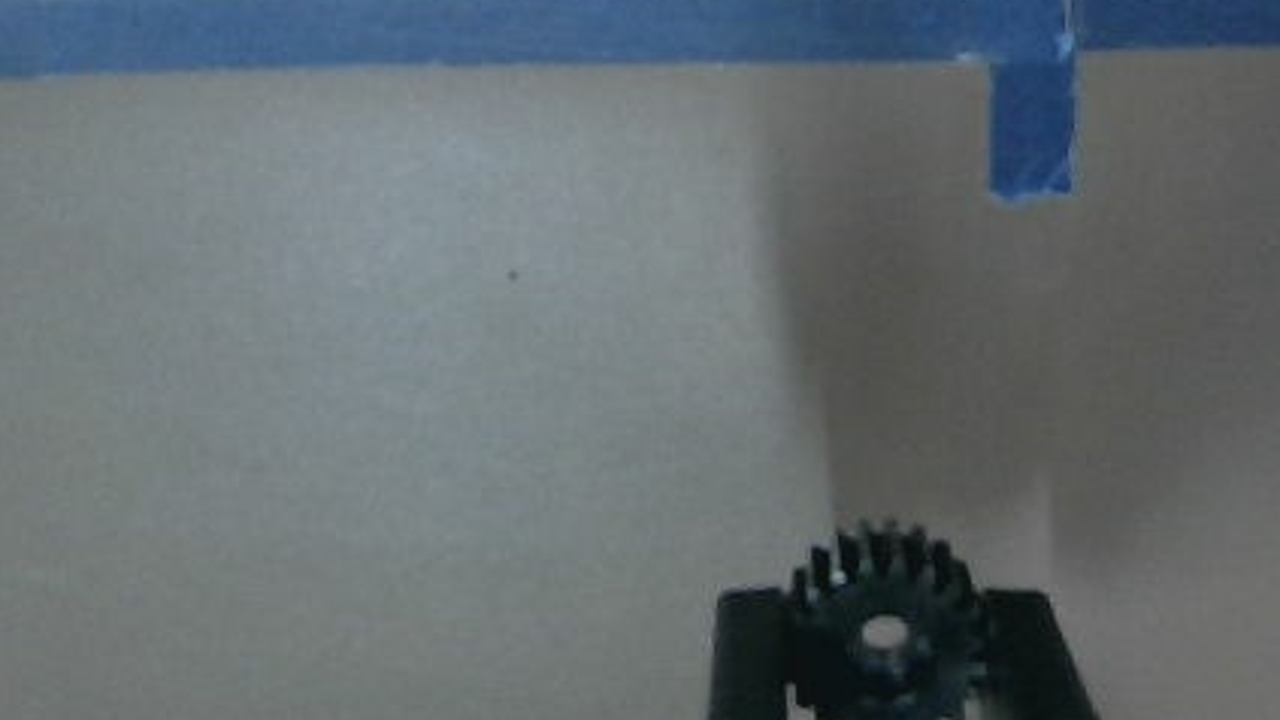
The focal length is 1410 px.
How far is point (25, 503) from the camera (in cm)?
18.7
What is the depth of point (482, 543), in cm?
18.4
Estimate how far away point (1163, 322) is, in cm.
17.0
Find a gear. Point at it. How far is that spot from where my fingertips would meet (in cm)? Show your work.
Where the fingertips would meet: pixel (881, 679), depth ≈ 16.0 cm
Gear: pixel (888, 618), depth ≈ 14.9 cm
Ahead = object depth - fingertip depth = 14.9 - 16.0 = -1.1 cm
Right of the fingertips ≈ 0.0 cm
Down from the fingertips ≈ -1.0 cm
Straight-line distance = √(ahead² + right² + down²) = √((-1.1)² + 0.0² + (-1.0)²) = 1.5 cm
